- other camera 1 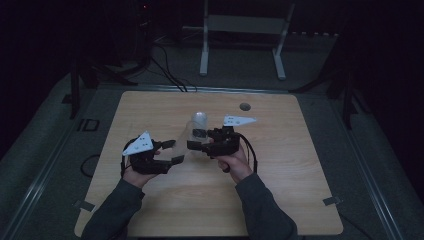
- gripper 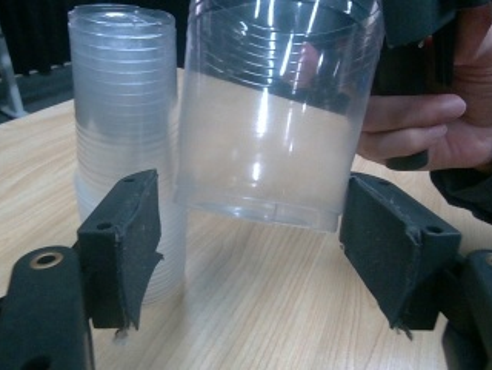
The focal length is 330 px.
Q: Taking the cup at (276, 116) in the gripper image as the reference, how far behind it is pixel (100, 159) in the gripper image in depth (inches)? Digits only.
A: 2.5
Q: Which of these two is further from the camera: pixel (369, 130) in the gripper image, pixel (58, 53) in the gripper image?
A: pixel (58, 53) in the gripper image
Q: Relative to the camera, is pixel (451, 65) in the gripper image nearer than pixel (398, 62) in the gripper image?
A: Yes
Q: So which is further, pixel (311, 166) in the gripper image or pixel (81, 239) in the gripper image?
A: pixel (311, 166) in the gripper image
